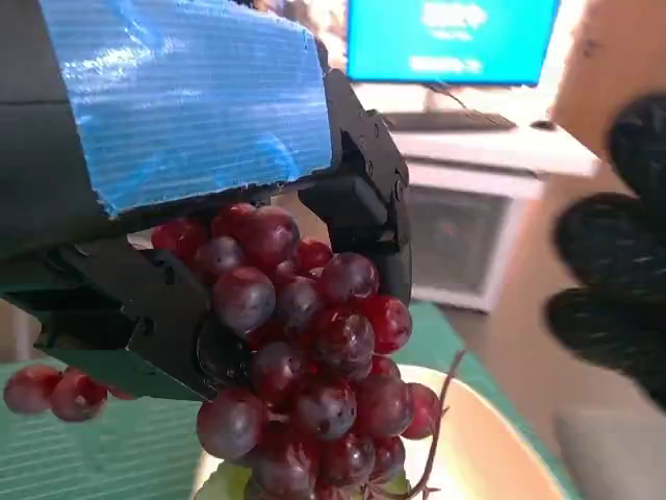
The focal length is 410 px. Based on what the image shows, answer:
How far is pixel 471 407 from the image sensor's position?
337mm

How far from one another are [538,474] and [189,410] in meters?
0.293

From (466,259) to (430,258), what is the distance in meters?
0.157

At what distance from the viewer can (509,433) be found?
31.1 centimetres

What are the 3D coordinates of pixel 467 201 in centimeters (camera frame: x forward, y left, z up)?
(164.7, -55.0, 20.6)

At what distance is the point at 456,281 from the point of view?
1857 mm

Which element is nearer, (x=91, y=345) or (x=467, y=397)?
(x=91, y=345)

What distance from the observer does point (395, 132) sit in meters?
1.268

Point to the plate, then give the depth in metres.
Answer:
[489,458], 0.314 metres

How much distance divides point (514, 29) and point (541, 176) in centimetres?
45.9

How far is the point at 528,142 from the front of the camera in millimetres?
1288

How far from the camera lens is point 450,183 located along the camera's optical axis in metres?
1.270

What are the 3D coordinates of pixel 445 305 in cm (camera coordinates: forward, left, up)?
(190.6, -53.4, -24.8)

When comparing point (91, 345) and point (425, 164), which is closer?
point (91, 345)

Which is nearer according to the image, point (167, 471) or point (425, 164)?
point (167, 471)

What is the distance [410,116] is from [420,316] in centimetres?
108.2

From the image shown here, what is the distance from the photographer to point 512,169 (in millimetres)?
1239

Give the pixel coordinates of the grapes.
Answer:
(313, 365)

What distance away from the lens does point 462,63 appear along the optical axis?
4.248 ft
